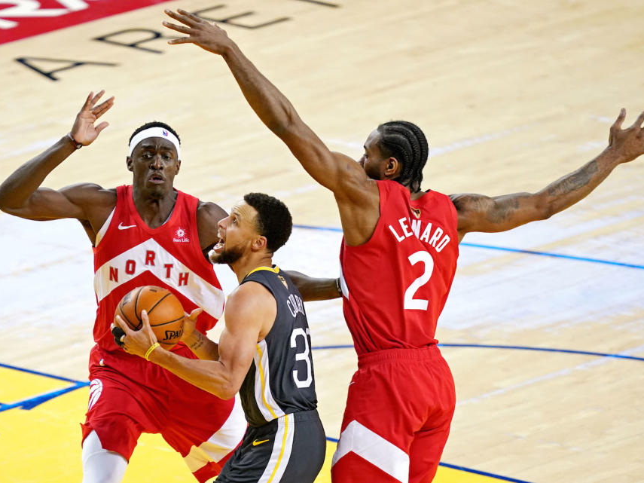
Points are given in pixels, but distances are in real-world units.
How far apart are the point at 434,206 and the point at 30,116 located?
19.1 m

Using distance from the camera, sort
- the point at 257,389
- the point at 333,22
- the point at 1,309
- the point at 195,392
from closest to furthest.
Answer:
1. the point at 257,389
2. the point at 195,392
3. the point at 1,309
4. the point at 333,22

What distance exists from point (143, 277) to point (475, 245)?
10.1 m

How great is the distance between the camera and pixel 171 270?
46.2ft

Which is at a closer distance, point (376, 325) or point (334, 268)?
point (376, 325)

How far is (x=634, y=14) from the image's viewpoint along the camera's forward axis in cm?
3622

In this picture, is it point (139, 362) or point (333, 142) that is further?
point (333, 142)

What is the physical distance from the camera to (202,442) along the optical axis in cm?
1403

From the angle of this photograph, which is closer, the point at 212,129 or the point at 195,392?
the point at 195,392

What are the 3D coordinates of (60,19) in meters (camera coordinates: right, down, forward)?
(-3.96, -3.35, 38.00)

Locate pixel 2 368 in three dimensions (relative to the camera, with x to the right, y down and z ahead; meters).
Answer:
(-2.47, 0.98, 19.41)

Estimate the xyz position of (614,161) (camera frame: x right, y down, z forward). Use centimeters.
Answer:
(158, -43, 1361)

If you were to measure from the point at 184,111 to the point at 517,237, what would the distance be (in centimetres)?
800

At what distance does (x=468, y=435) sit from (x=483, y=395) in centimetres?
116

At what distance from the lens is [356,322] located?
40.1 ft

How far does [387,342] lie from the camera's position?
12.1 meters

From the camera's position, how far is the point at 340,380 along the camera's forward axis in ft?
61.7

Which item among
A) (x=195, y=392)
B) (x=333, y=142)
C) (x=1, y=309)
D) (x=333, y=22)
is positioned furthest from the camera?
(x=333, y=22)

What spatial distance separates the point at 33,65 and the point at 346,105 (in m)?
5.52

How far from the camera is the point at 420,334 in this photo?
12.2m

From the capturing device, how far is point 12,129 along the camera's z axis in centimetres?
3041

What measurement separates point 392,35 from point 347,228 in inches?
935

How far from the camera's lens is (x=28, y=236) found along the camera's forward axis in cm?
2488
